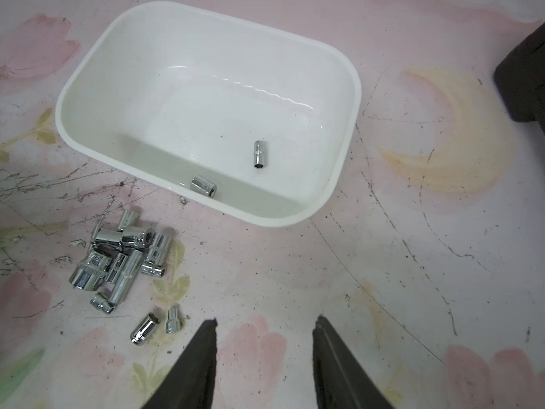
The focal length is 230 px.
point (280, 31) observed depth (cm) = 21
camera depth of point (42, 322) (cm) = 20
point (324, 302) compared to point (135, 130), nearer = point (324, 302)
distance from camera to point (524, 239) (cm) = 23
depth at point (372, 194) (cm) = 24
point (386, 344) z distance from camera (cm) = 20
